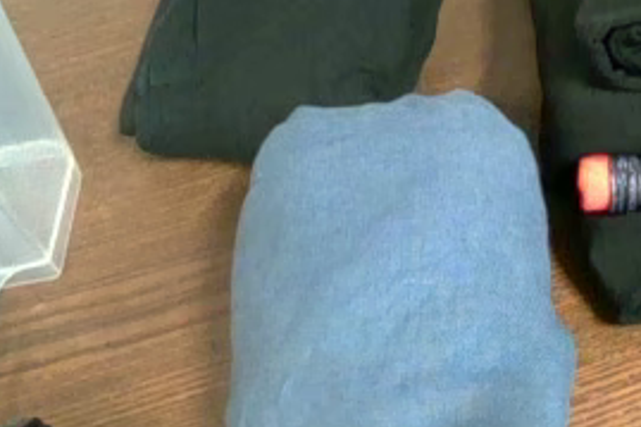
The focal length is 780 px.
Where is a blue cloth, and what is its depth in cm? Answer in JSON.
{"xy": [401, 373], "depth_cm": 18.4}
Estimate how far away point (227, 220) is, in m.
0.30
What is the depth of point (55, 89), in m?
0.37
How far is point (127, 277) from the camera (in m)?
0.29
